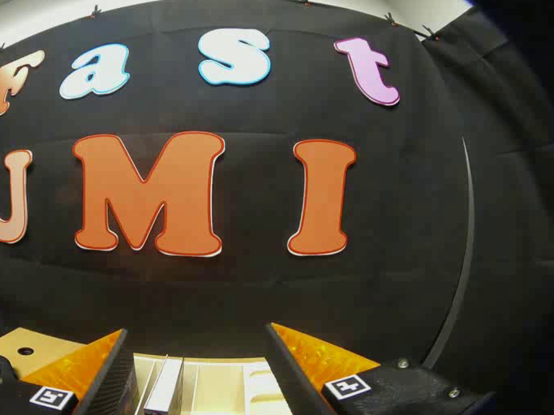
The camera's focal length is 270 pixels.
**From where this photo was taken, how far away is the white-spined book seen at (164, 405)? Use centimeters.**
21.4

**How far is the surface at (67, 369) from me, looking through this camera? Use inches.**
2.5

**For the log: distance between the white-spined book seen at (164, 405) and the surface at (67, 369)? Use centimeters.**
25.3

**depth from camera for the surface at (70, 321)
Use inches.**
19.6

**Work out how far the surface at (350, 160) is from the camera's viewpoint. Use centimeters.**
63.1

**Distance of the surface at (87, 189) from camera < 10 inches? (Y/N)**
N

